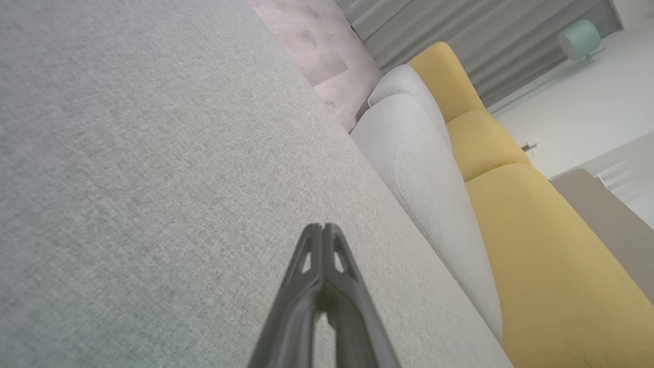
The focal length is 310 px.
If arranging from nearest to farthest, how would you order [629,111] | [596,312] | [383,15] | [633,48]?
[596,312] < [629,111] < [633,48] < [383,15]

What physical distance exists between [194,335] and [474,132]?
7.588 ft

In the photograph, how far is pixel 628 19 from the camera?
2.772m

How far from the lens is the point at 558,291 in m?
0.820

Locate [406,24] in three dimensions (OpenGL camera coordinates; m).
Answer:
(0.820, 1.649, -3.295)

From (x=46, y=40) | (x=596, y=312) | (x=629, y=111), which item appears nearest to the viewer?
(x=46, y=40)

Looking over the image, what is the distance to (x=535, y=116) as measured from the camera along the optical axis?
2.543 m

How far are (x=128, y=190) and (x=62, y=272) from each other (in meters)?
0.042

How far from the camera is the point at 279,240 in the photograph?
187mm

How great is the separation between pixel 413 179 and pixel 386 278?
0.459 m

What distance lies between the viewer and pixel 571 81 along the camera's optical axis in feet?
8.803

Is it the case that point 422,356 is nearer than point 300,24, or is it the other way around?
point 422,356

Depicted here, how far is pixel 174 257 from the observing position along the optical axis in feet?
0.435

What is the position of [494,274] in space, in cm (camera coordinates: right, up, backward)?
(55.6, -30.1, -100.1)

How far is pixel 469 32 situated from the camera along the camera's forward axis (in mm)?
3207

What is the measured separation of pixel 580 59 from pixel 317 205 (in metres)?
3.462

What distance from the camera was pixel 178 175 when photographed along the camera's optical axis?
155 mm

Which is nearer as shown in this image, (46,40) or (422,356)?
(46,40)

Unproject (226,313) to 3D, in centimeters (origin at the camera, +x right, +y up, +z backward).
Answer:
(-4.7, -6.1, -13.8)

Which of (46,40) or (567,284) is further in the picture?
(567,284)

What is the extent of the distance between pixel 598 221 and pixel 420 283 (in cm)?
147.2

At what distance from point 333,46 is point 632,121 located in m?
1.879

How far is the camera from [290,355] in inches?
2.31
